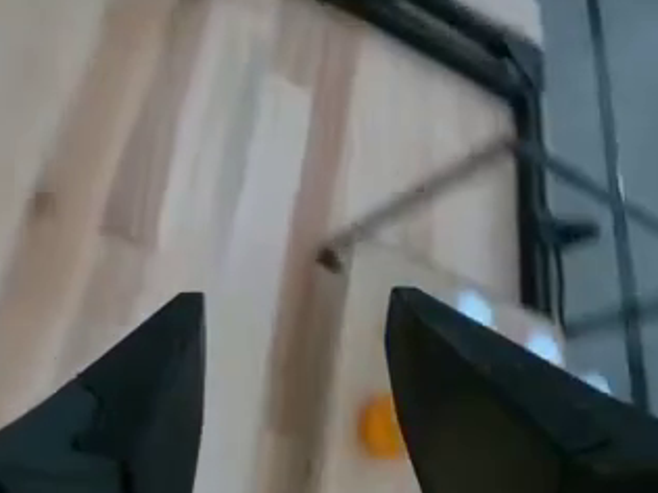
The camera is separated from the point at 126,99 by 18 inches.
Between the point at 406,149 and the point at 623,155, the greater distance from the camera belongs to the point at 623,155.
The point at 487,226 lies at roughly 25 inches from the camera.
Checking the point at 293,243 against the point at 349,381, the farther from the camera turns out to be the point at 293,243.
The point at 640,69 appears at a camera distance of 118 inches.
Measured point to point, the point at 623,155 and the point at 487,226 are 90 inches apart.
